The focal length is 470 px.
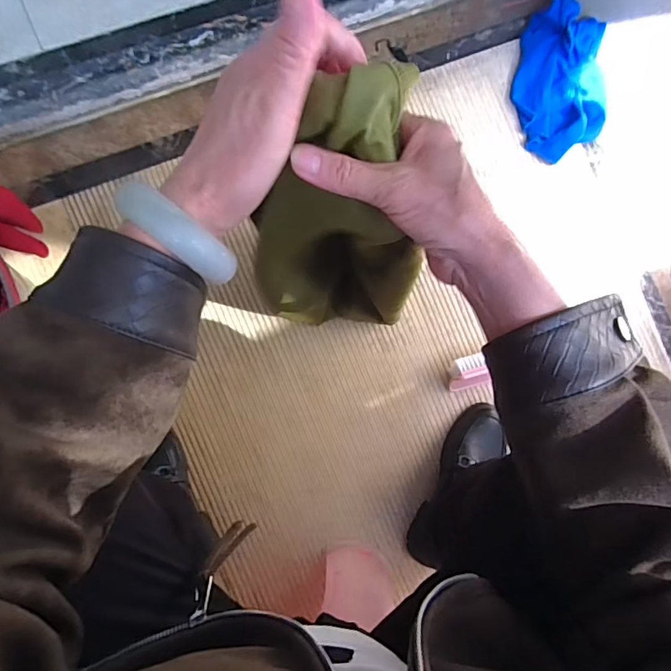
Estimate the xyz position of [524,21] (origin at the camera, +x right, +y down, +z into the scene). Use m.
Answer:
(0.317, -0.525, 0.793)

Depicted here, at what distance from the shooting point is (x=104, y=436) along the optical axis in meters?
0.231

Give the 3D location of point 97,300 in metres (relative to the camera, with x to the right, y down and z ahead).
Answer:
(-0.107, -0.016, 0.219)

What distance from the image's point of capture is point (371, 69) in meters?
0.238

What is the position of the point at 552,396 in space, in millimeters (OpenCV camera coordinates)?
(111, 32, 239)

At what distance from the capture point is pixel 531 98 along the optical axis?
2.417 ft

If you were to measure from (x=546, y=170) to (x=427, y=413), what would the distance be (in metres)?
0.424

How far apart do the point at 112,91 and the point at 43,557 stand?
65.8 centimetres

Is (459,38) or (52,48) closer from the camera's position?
(52,48)

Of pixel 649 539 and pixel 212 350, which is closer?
pixel 649 539

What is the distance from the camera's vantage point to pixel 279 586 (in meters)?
0.671

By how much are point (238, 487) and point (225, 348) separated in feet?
0.642

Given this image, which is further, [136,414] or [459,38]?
[459,38]

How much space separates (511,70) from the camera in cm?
75.5

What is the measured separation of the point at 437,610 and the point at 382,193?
212 mm

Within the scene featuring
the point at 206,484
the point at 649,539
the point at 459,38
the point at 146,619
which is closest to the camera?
the point at 649,539

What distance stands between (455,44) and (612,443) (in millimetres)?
758

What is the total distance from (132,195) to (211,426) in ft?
1.617

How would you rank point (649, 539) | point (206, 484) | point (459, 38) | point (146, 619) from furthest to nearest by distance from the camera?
point (459, 38) > point (206, 484) > point (146, 619) > point (649, 539)

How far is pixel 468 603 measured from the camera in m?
0.256

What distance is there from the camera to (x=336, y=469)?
68.3 cm

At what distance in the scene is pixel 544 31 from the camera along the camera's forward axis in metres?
0.748

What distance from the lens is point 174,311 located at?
0.798ft
